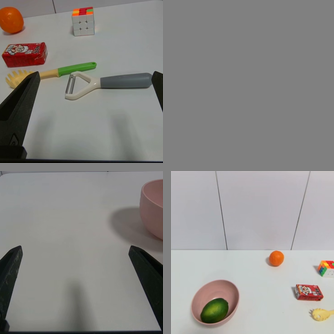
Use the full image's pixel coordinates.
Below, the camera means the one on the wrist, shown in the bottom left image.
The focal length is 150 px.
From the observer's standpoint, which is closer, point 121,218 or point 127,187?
point 121,218

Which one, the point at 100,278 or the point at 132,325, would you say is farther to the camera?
the point at 100,278

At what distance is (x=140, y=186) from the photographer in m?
0.461

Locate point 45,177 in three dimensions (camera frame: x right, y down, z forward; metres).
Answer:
(-0.127, -0.263, 0.503)

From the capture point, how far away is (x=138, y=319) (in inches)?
6.92

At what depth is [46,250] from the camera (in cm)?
24.5

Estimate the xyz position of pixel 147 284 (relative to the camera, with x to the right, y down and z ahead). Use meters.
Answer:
(0.042, 0.021, 0.101)

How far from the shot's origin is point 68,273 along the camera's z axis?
0.706 ft

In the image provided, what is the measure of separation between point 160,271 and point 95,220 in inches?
9.41

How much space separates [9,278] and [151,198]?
30.8 centimetres

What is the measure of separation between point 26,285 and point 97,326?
0.105 m

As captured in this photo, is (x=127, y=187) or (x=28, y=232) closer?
(x=28, y=232)

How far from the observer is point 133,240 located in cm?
27.7

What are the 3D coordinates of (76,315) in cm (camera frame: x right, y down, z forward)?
(-0.6, 7.5, 17.2)

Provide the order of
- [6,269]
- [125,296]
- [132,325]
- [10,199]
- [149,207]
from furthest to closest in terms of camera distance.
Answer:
[10,199]
[149,207]
[125,296]
[132,325]
[6,269]

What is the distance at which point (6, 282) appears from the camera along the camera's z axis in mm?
81

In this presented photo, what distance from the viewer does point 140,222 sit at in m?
0.323

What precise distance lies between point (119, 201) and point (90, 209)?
0.086 m

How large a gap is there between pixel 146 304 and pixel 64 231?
0.604 feet

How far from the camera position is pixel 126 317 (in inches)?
6.91

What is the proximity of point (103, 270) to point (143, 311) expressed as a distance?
72 millimetres

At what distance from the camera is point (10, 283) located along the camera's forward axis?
0.286ft

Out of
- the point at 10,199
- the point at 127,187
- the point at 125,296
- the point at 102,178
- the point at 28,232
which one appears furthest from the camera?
the point at 102,178
